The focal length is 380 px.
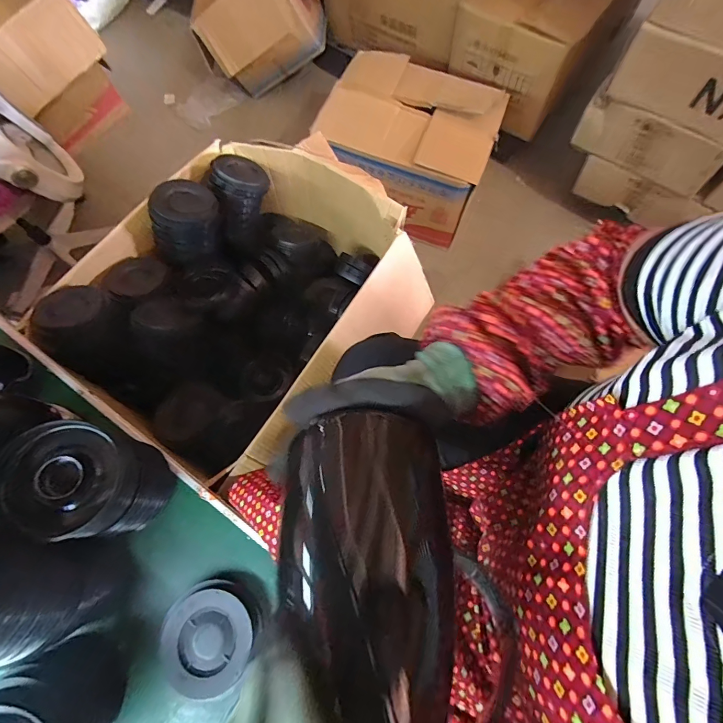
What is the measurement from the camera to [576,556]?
0.799 ft

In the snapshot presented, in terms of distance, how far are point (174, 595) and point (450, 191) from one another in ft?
4.272

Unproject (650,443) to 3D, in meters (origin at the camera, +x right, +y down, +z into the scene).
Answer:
(0.176, 0.050, 0.230)

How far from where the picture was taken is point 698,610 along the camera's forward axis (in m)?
0.190

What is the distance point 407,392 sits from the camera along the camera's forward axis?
0.977ft

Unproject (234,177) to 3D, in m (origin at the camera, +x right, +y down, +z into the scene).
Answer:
(-0.264, -0.383, 0.785)

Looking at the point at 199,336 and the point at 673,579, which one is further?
the point at 199,336

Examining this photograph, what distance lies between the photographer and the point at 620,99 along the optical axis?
3.926 feet

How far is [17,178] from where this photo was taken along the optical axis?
3.333ft

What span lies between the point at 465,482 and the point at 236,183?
0.720 m

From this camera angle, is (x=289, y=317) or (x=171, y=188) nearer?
(x=171, y=188)

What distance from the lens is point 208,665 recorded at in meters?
0.444

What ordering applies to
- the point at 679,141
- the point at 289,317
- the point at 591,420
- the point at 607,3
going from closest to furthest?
the point at 591,420 → the point at 289,317 → the point at 679,141 → the point at 607,3

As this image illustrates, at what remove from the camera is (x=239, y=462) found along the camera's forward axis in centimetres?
58.6

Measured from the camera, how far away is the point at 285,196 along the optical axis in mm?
936

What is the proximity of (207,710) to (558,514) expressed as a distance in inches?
18.87

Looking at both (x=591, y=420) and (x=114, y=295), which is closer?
(x=591, y=420)

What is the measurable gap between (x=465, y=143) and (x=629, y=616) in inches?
56.22

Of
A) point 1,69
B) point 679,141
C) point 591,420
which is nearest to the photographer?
point 591,420

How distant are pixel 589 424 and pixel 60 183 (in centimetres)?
148.6

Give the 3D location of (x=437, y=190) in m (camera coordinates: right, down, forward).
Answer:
(0.261, -0.591, 1.299)

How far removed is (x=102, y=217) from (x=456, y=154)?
1.586 meters

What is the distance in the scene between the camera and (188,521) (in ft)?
1.806
